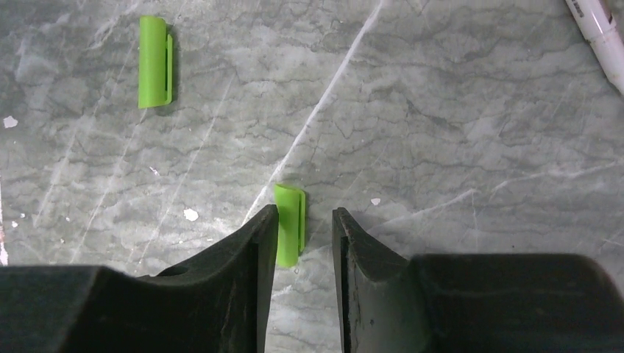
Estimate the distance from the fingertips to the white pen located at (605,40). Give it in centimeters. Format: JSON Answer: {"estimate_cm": 14.2}
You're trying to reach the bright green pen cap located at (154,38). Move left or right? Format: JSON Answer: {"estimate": "left"}
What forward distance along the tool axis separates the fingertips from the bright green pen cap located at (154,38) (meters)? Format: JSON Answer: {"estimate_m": 0.060}
